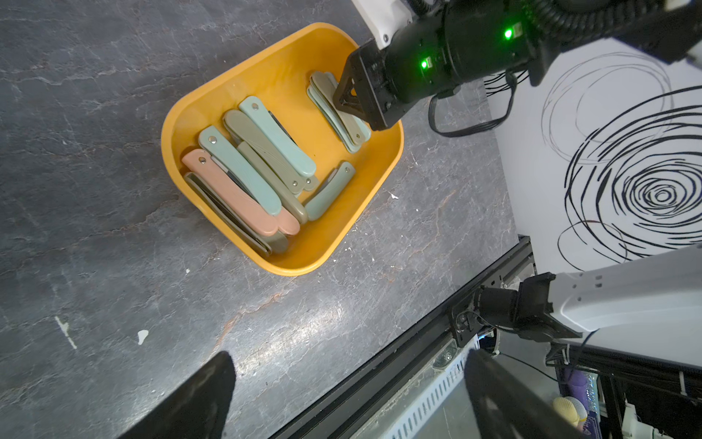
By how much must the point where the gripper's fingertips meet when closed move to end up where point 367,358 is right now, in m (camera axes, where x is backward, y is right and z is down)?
(-0.228, 0.026, 0.118)

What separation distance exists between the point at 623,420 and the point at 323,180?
139.8 centimetres

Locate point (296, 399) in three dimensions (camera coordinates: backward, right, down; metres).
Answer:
(-0.265, -0.056, 0.179)

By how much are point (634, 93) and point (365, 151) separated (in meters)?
0.558

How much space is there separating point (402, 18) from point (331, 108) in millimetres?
128

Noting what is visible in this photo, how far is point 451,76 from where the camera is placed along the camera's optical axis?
189 mm

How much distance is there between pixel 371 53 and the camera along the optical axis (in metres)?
0.207

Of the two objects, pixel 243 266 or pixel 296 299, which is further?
pixel 296 299

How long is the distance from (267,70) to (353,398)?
360mm

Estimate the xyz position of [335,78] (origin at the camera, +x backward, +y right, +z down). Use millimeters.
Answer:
(-319, -17, -176)

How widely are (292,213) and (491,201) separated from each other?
0.495 metres

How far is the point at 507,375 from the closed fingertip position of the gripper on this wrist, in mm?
53

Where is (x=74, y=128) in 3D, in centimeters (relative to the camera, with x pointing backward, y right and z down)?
(-19.1, -21.4, -6.9)

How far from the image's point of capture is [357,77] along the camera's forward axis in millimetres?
215

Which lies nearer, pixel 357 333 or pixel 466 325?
pixel 357 333

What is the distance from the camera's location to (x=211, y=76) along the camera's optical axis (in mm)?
253

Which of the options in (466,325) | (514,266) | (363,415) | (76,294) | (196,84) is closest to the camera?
(76,294)

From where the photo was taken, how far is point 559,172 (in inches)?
22.87

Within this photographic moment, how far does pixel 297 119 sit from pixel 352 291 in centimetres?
21.5

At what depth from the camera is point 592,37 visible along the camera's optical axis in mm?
129

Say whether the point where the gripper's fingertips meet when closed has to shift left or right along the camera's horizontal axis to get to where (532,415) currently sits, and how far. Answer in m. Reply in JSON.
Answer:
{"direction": "right", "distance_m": 0.047}

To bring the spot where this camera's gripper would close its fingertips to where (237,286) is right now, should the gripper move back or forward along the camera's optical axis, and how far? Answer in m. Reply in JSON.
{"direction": "forward", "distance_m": 0.150}

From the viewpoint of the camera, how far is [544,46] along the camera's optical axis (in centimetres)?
14.9

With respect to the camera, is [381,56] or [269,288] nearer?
[381,56]

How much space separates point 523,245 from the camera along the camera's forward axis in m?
0.629

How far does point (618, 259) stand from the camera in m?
0.539

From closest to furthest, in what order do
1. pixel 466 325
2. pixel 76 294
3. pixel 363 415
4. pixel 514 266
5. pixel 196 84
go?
pixel 76 294 < pixel 196 84 < pixel 363 415 < pixel 466 325 < pixel 514 266
